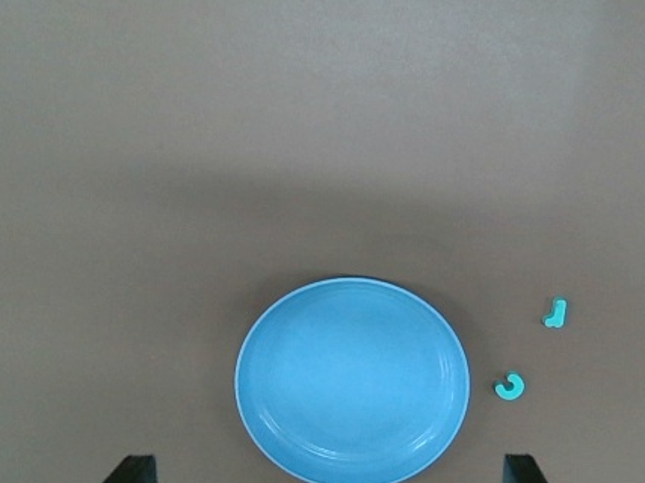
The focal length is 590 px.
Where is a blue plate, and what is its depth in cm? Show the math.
Location: (352, 369)
Edge pixels: (236, 384), (469, 384)
Size in pixels = 469 − 236 = 233 px
Physical size ≈ 19.7 cm
Depth = focal length × physical size ÷ size in pixels = 590 × 19.7 ÷ 233 = 49.9 cm
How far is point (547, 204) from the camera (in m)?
0.479
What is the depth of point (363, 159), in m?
0.471
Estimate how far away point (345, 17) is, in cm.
44.5
